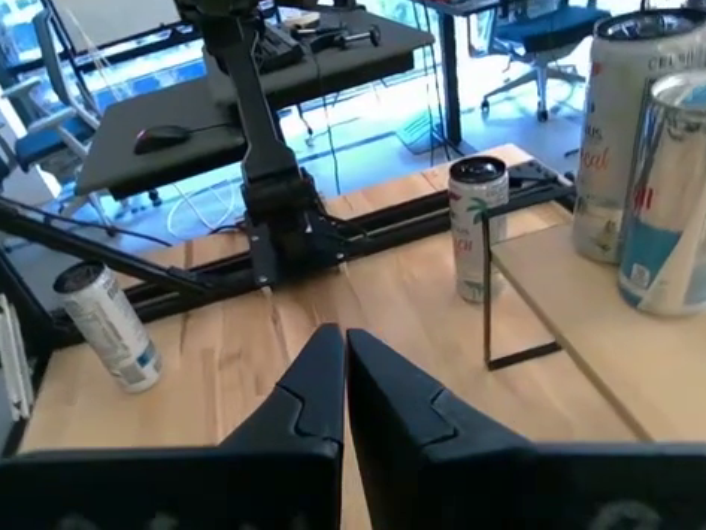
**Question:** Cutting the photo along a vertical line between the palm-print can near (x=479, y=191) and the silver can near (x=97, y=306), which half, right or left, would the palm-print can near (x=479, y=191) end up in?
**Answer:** right

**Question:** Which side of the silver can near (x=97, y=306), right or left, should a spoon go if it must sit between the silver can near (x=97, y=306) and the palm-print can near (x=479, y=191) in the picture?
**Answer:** right

